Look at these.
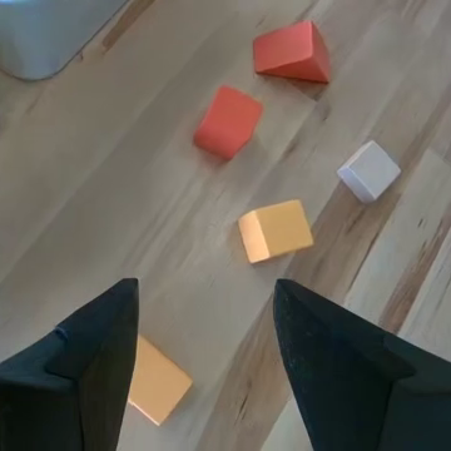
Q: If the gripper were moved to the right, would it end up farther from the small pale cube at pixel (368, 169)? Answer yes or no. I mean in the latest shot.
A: No.
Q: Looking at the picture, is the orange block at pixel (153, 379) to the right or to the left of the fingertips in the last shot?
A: left
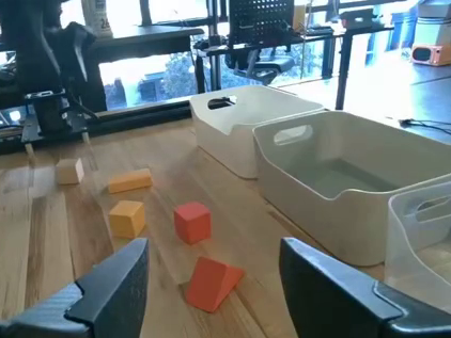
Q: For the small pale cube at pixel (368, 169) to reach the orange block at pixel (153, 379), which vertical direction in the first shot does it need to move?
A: down
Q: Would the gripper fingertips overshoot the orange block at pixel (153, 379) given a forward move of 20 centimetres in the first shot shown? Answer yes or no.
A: Yes.
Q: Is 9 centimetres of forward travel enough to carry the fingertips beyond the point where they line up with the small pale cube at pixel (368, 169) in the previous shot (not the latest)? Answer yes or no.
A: No.
